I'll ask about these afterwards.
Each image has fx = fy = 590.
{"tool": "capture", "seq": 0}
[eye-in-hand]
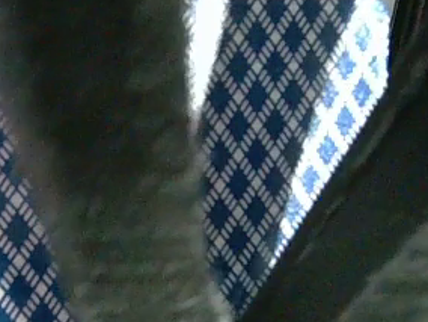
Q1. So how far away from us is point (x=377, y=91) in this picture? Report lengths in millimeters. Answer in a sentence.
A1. The depth of point (x=377, y=91) is 69 millimeters.

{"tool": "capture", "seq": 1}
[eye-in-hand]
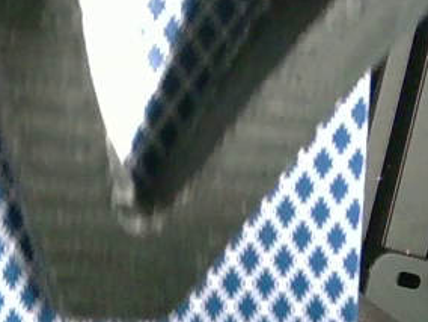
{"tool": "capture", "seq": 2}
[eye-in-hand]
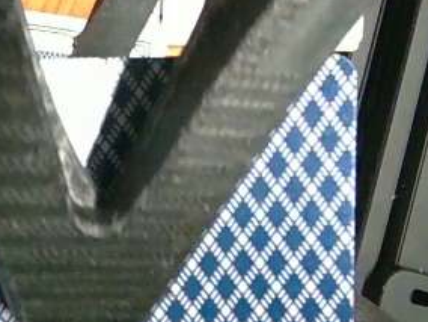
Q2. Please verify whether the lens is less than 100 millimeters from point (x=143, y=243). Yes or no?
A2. yes

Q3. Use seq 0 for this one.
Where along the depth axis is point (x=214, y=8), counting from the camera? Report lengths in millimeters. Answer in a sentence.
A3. The range from the camera to point (x=214, y=8) is 63 millimeters.

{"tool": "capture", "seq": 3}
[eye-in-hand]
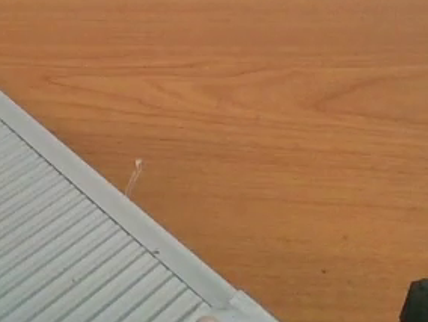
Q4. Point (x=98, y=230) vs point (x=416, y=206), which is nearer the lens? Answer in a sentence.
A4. Of point (x=98, y=230) and point (x=416, y=206), the camera is closer to point (x=98, y=230).

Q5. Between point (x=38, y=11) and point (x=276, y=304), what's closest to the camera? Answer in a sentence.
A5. Of point (x=38, y=11) and point (x=276, y=304), the shallower in depth is point (x=276, y=304).

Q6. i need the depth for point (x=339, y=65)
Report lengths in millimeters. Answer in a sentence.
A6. From where the picture was taken, point (x=339, y=65) is about 324 millimeters away.

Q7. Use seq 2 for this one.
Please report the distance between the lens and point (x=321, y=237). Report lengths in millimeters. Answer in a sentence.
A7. The camera sees point (x=321, y=237) at a depth of 77 millimeters.

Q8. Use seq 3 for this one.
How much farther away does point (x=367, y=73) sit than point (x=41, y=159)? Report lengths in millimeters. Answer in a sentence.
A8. Subtracting the depth of point (x=41, y=159) from that of point (x=367, y=73) gives 151 millimeters.

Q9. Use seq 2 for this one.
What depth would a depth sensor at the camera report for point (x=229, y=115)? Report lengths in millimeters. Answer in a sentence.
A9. Measured from the camera, point (x=229, y=115) is 61 millimeters away.

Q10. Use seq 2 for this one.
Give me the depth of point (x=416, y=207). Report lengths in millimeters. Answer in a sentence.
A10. The distance from the camera to point (x=416, y=207) is 270 millimeters.

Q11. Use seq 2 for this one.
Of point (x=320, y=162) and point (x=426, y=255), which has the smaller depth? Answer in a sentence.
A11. Of point (x=320, y=162) and point (x=426, y=255), the shallower in depth is point (x=320, y=162).

